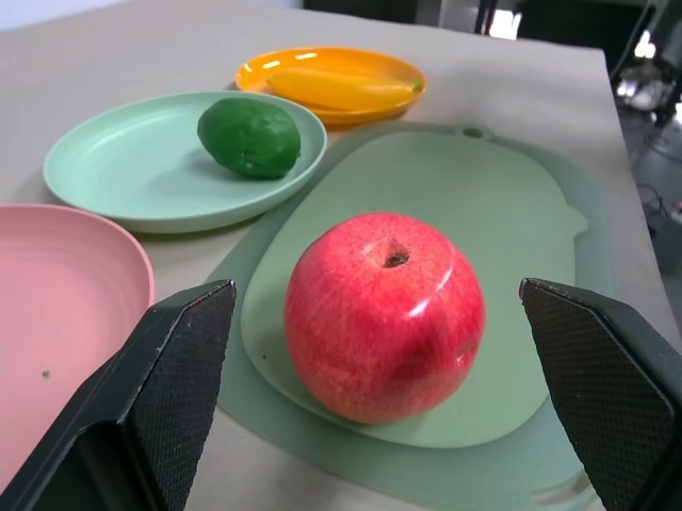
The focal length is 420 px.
Does the apple at (384, 313) measure wider than 4 cm across? True or false?
Answer:
True
